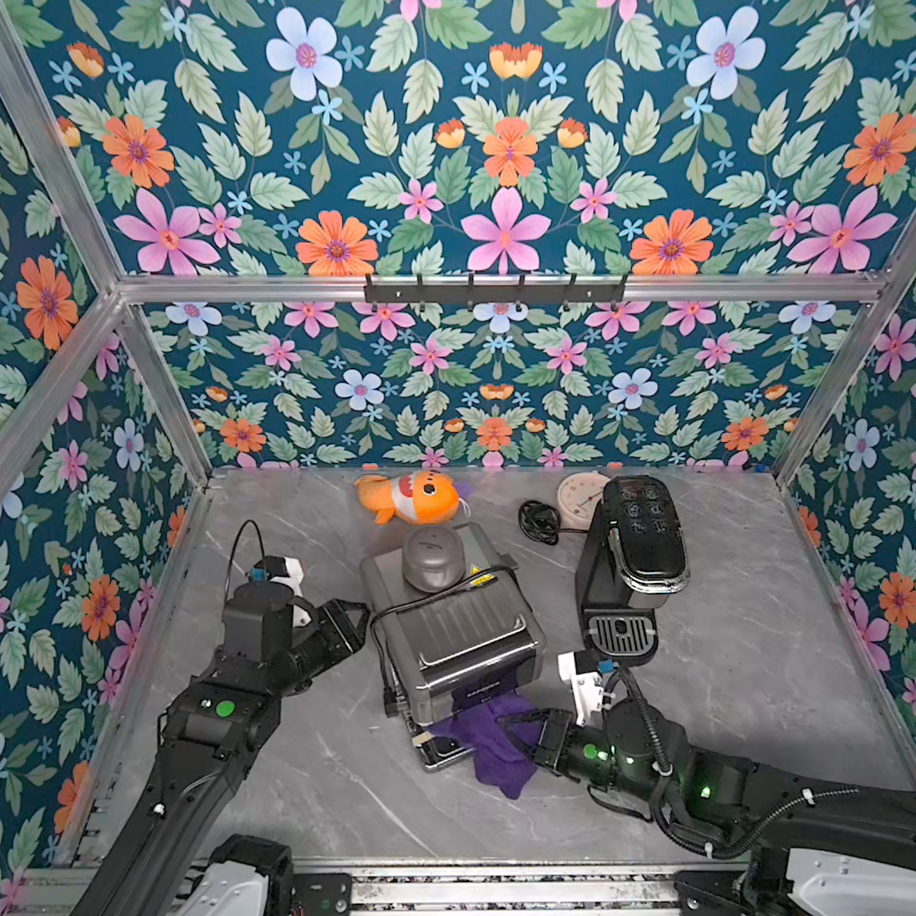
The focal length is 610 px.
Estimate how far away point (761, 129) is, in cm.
79.1
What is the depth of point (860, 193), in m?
0.857
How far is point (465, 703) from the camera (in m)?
0.740
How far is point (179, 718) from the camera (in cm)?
52.9
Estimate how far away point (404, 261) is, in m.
0.933
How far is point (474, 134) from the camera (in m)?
0.796
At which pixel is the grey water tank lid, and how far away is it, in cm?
(433, 555), 70.5 cm
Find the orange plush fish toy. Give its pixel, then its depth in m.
(424, 497), 1.067 m
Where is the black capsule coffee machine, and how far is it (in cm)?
(632, 550), 82.0 cm
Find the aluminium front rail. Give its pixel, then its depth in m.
(445, 899), 0.764 m
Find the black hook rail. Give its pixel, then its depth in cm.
(419, 294), 93.5 cm
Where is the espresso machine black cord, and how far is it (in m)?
(514, 581), 0.760 m
